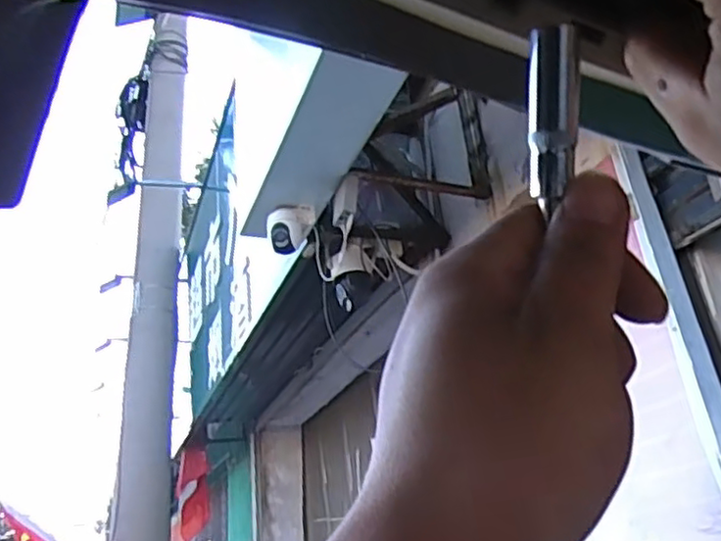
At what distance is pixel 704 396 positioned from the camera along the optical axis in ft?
4.118

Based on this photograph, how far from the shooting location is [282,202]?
6.256ft

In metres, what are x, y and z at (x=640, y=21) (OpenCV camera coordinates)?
(0.092, -0.082, 0.224)

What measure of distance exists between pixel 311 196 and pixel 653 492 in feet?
3.709

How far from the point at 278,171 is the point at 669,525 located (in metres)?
1.282

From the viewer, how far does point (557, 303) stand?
172 millimetres

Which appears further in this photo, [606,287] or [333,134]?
[333,134]

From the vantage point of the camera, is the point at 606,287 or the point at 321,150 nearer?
the point at 606,287

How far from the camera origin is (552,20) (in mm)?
221

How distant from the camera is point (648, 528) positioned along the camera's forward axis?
1392 mm

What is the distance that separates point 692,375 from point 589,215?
4.235 feet

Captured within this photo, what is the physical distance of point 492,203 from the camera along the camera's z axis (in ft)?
6.869

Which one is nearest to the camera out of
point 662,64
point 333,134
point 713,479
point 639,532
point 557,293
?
point 557,293

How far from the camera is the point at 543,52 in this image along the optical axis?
20.3 cm

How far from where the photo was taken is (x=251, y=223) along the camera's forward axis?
2.036 meters

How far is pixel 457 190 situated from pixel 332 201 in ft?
1.583

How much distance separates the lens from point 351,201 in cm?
179.0

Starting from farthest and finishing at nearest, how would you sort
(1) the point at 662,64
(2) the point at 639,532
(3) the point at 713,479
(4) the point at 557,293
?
(2) the point at 639,532, (3) the point at 713,479, (1) the point at 662,64, (4) the point at 557,293

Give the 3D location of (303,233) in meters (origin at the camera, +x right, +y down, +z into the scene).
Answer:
(-0.168, -0.107, 1.933)

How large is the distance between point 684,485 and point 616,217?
1336mm

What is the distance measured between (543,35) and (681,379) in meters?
1.326

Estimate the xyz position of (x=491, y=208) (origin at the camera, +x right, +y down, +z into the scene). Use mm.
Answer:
(408, -196, 2106)

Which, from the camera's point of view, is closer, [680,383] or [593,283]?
[593,283]
